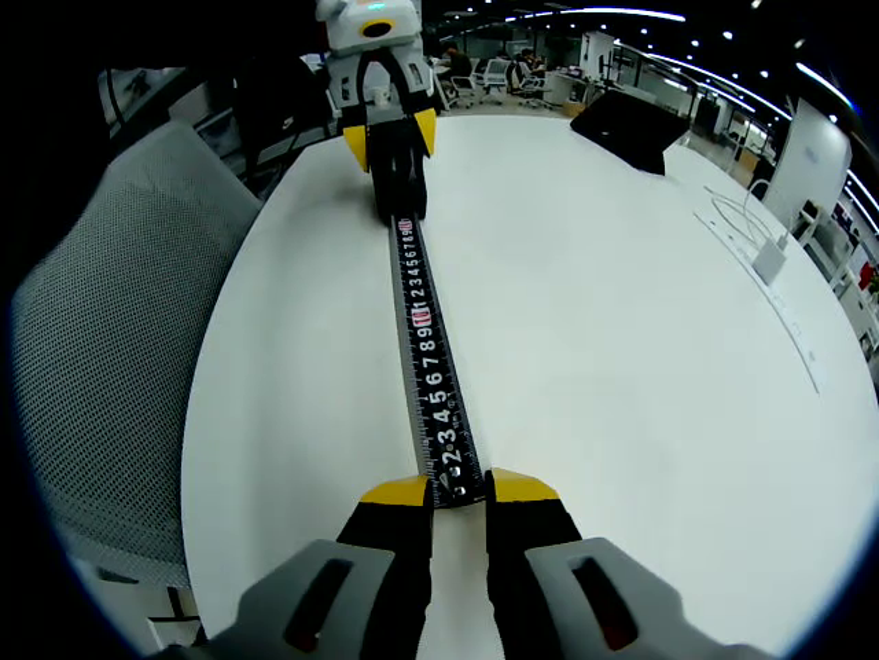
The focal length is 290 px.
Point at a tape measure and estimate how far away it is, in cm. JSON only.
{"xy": [437, 413], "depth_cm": 13.6}
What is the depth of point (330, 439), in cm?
13.8
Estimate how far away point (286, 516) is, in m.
0.11
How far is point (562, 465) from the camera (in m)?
0.13
